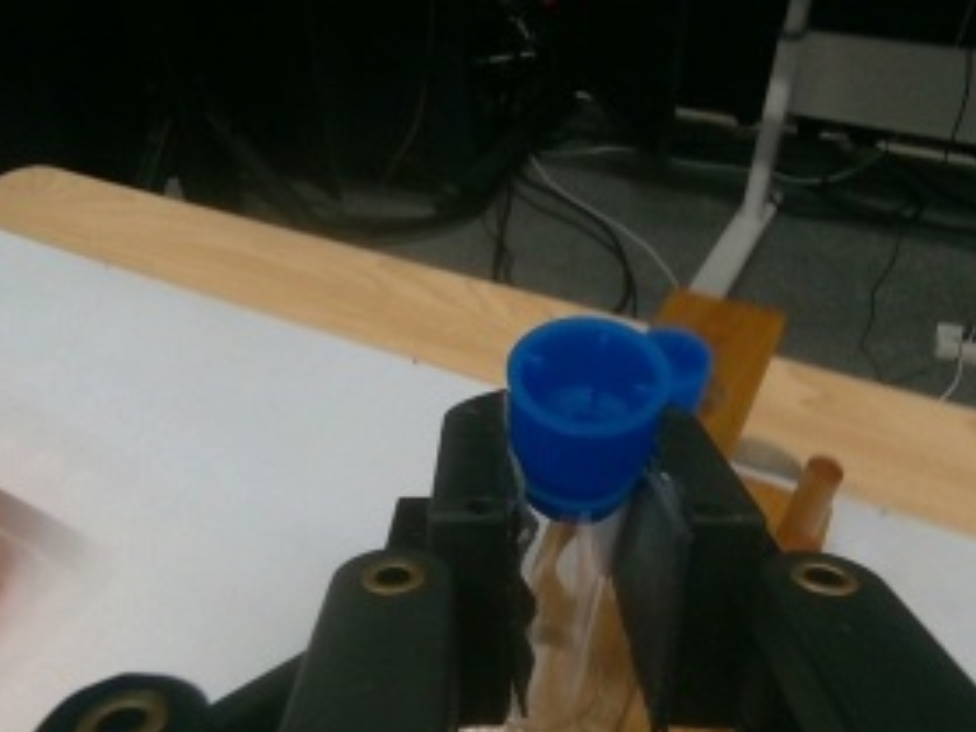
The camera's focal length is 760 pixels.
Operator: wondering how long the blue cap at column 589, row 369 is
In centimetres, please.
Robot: 2.1 cm
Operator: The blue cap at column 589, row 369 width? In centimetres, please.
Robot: 1.4 cm
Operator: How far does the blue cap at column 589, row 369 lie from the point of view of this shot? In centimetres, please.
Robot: 8.0 cm
